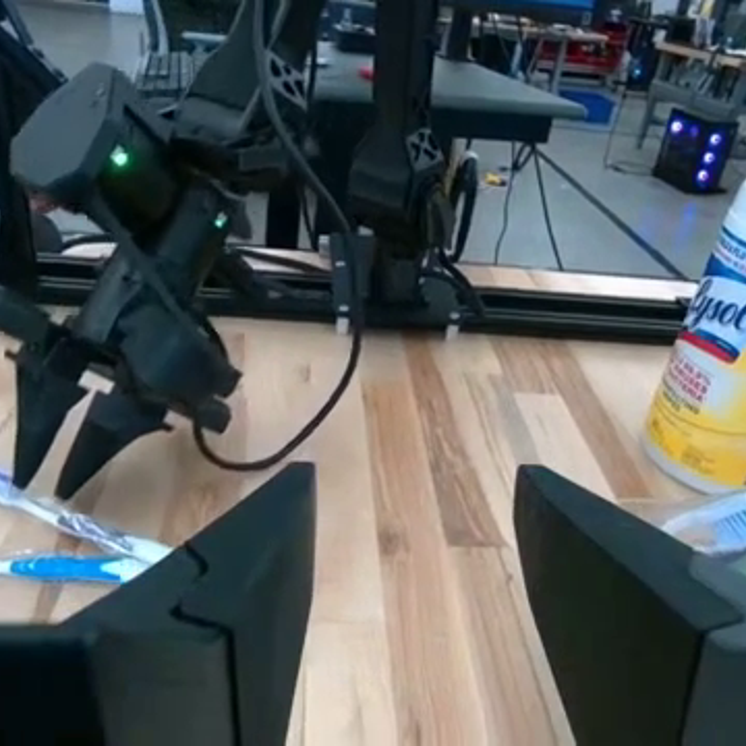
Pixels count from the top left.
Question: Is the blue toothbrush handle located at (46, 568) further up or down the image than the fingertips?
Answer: In the image, the blue toothbrush handle located at (46, 568) appears further down.

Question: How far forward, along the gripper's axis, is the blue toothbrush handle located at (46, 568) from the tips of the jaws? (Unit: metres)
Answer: Around 0.210 metres to go.

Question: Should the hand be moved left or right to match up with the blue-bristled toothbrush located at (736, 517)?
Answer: right

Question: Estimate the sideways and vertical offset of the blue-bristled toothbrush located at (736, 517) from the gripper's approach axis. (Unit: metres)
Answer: Shift 0.124 metres to the right and 0.074 metres down.

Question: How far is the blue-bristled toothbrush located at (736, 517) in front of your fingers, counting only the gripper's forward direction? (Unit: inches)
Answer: That'd be 4.2 inches.

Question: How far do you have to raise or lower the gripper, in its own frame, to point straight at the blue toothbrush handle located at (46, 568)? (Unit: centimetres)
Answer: The TCP, moving up or down in the end effector's frame to center on the blue toothbrush handle located at (46, 568), needs to go 17.3 centimetres down.

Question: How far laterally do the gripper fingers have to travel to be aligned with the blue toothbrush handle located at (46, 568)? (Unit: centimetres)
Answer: 17.9 centimetres to the left.

